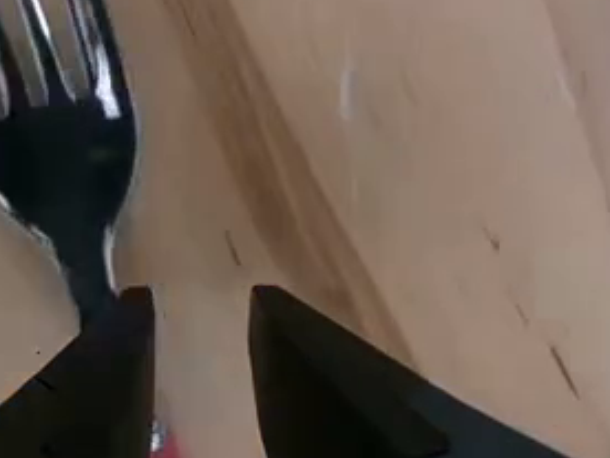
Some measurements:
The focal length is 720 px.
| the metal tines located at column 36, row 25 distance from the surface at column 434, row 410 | 71 millimetres |
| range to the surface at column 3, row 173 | 99 millimetres |
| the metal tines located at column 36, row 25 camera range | 95 millimetres |
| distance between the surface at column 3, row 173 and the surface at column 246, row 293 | 44 millimetres |
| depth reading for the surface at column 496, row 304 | 133 millimetres |
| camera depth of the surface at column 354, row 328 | 126 millimetres |
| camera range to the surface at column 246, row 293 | 119 millimetres |
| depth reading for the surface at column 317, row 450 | 84 millimetres |
